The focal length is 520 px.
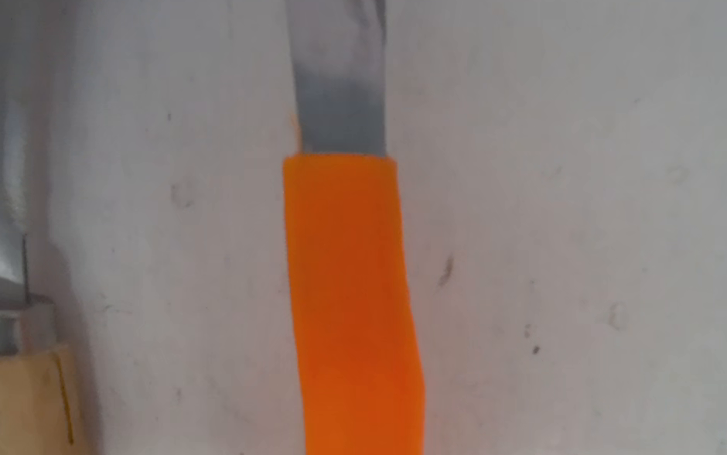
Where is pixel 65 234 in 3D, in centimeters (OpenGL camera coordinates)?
(-5.8, -0.2, -9.9)

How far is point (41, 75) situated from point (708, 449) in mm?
144

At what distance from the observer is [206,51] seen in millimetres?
96

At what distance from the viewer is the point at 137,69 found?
0.316 ft

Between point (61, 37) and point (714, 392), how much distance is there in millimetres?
136

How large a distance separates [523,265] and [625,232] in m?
0.018

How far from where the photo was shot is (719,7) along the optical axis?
95 mm

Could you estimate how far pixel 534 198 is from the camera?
9.8 centimetres

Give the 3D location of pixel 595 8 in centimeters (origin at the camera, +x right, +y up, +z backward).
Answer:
(3.8, 3.2, -9.5)

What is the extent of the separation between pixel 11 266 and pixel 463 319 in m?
0.085

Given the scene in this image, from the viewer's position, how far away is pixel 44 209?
9.8cm

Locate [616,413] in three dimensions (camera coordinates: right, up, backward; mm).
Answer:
(50, -35, -102)

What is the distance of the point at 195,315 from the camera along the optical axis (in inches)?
3.97

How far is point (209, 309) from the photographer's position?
0.330 feet

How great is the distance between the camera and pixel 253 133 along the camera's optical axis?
9.8 cm

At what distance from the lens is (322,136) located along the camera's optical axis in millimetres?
93

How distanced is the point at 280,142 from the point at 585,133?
54mm

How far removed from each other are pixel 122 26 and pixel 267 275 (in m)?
0.047
